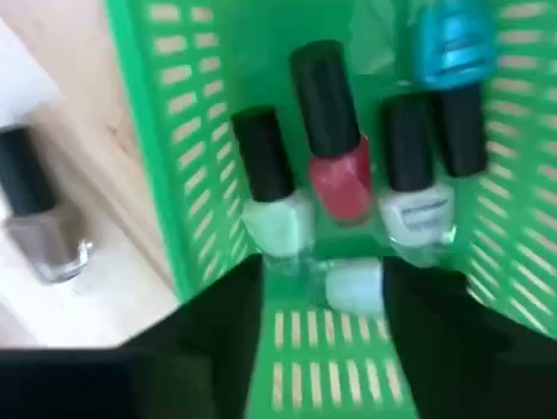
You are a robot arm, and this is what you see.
Give the two-axis move, ignoring depth, that centers the gripper on the black cap at [323, 87].

Left 0.000 m and up 0.048 m

Right or left: which way to slide the gripper toward the metallic-toned bottle at [43, 225]?

Left

Looking down the gripper's axis, how far ahead of the tips is the black cap at [323, 87]?

0.025 m

Along the approach vector, what's the offset from the TCP to the pink bottle at [338, 165]?

0.025 m

